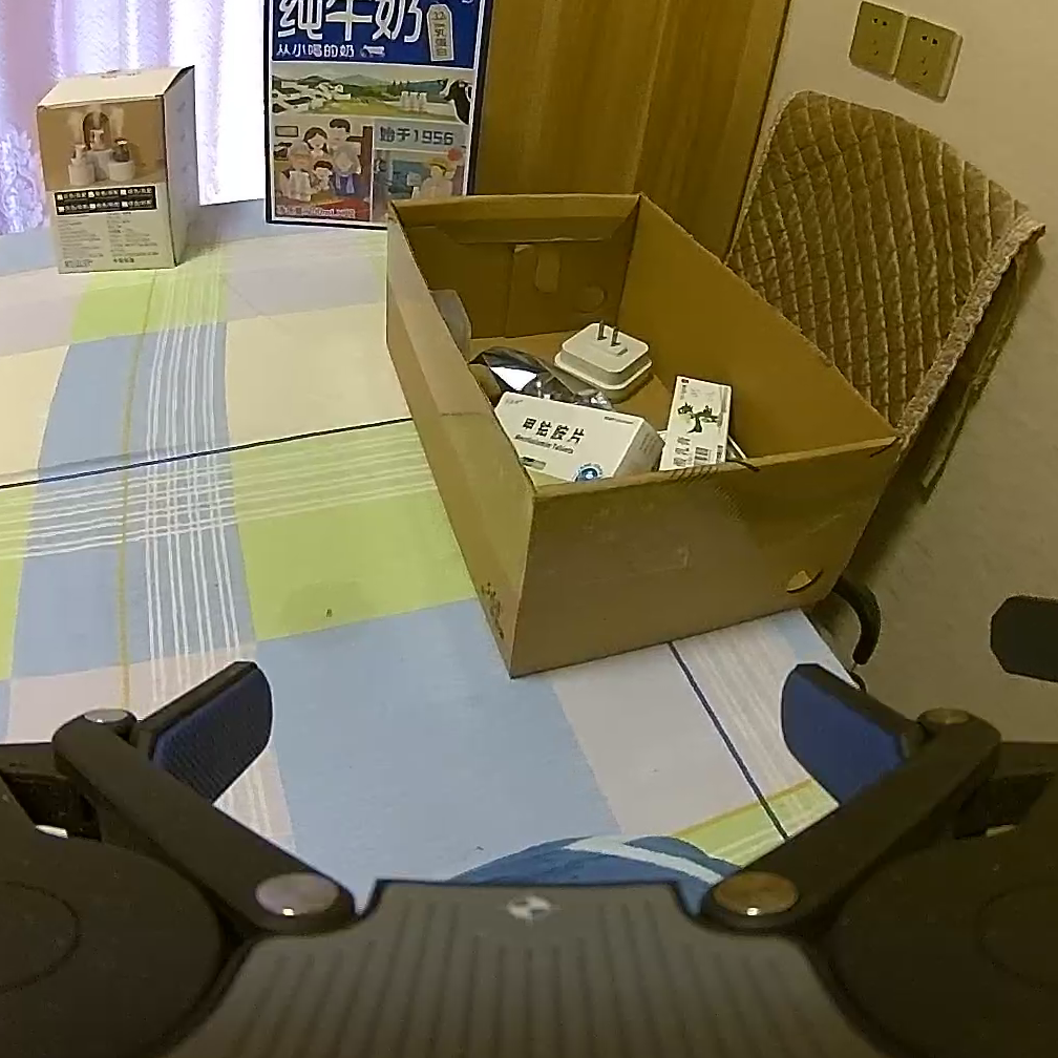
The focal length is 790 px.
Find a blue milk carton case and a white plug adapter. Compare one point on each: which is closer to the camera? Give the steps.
Blue milk carton case: at (376, 97), depth ≈ 69.5 cm
White plug adapter: at (604, 356), depth ≈ 59.2 cm
Depths: 59.2 < 69.5
Closer to the camera: white plug adapter
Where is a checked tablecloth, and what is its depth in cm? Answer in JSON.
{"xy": [49, 485], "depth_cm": 46.1}
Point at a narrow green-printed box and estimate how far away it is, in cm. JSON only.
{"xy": [698, 424], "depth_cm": 48.7}
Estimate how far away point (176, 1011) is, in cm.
4.3
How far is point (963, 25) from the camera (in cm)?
67.4
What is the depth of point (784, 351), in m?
0.464
